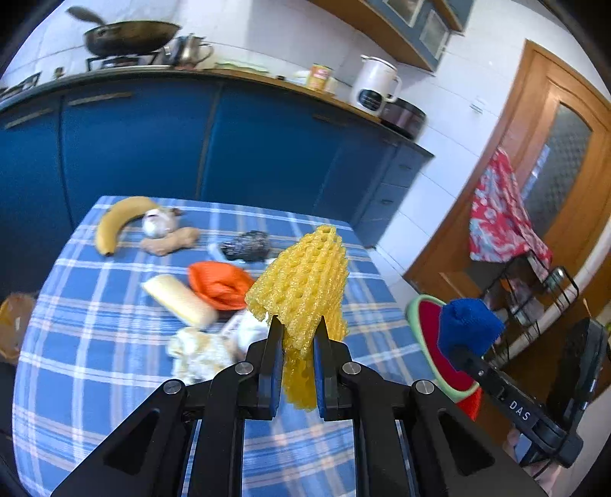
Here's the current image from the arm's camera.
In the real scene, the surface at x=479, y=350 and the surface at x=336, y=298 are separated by 15.6 cm, point to point.
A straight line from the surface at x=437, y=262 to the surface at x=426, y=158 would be 64.7 cm long.
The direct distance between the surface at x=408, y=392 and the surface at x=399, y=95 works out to 171.7 cm.
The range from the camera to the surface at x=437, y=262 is 129.5 cm.
